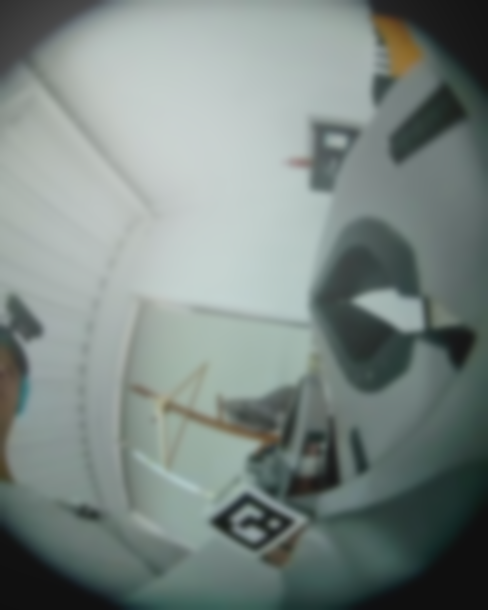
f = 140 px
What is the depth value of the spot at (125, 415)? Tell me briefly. Approximately 102.7 cm.
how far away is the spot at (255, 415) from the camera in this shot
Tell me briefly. 40.8 cm or so.
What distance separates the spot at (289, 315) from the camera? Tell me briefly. Maybe 82.7 cm.
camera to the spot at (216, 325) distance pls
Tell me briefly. About 112.4 cm.
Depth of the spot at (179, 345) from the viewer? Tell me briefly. It's roughly 114.4 cm from the lens.
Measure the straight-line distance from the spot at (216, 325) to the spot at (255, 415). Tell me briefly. They're about 77.8 cm apart.
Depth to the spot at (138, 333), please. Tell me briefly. Around 126.3 cm.
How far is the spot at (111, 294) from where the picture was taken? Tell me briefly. That's 114.4 cm.
